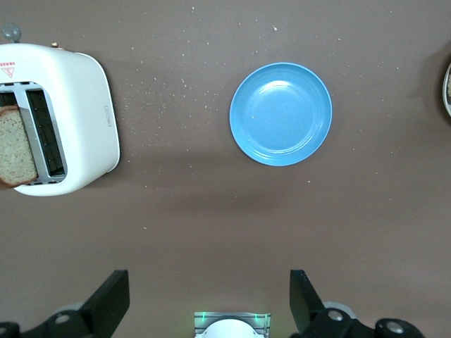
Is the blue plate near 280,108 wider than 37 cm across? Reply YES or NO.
NO

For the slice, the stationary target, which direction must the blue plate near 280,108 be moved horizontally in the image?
left

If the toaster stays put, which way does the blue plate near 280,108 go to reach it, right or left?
left

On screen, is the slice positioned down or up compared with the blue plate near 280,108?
down

